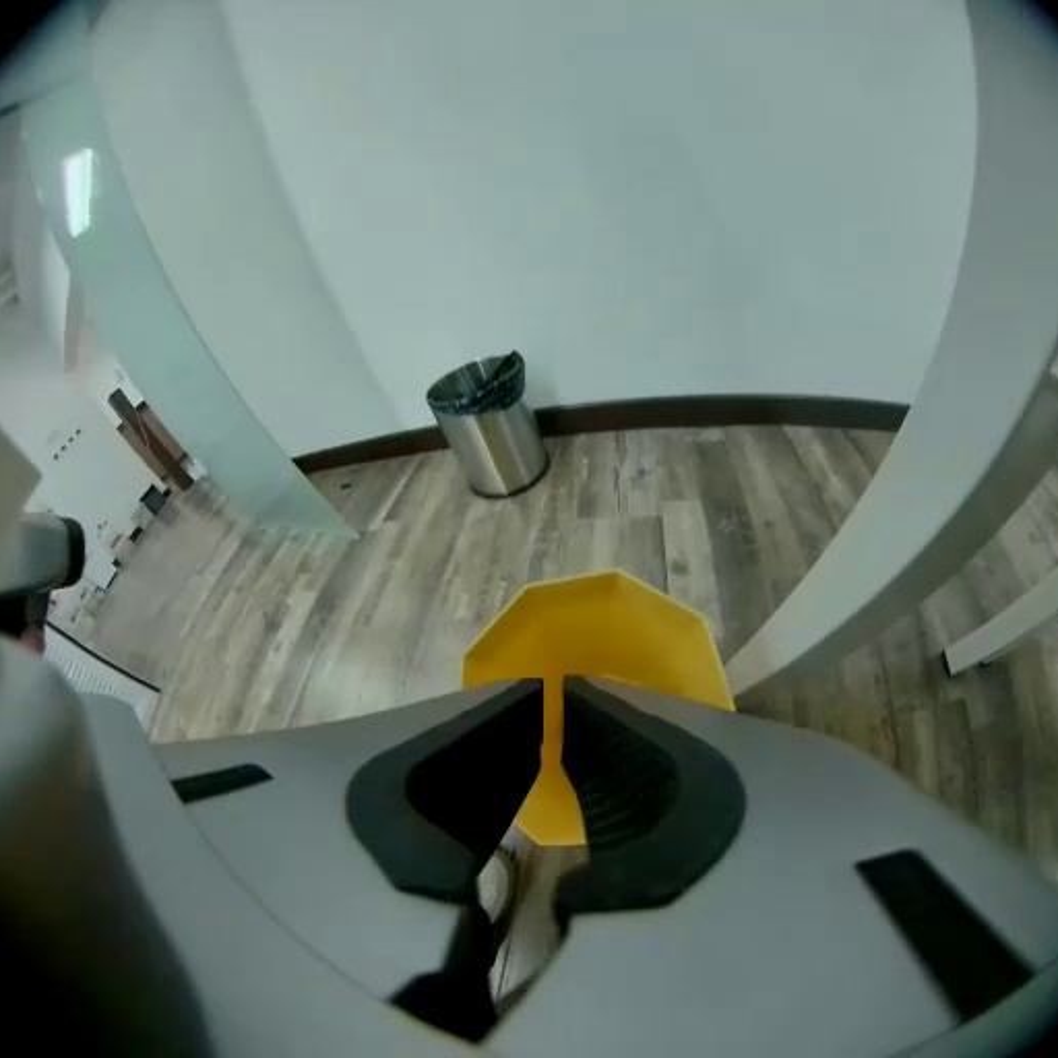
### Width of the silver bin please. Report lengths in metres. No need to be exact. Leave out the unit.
0.21

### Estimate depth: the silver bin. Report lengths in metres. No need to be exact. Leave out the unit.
0.66

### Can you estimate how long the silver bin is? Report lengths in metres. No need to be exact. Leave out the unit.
0.37

